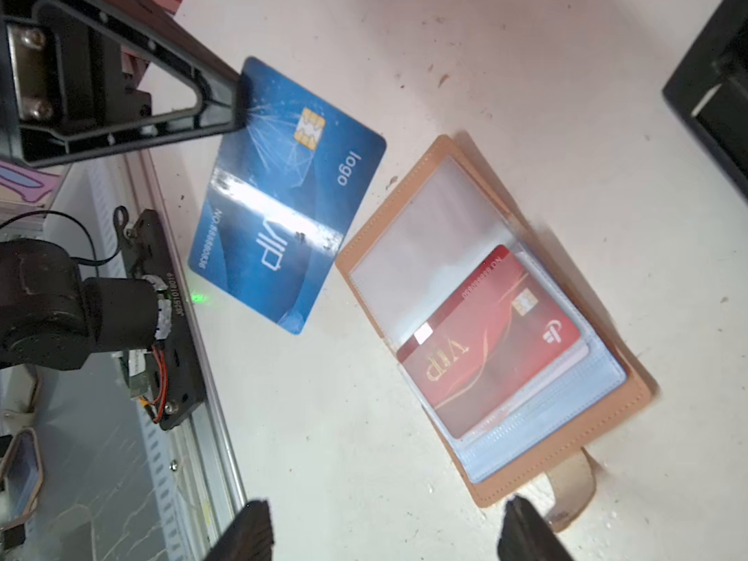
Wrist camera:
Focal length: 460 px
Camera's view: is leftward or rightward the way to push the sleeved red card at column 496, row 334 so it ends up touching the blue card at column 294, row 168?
leftward
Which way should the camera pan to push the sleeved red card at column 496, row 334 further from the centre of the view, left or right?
left
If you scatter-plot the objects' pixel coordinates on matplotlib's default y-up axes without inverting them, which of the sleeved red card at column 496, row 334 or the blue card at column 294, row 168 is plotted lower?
the blue card
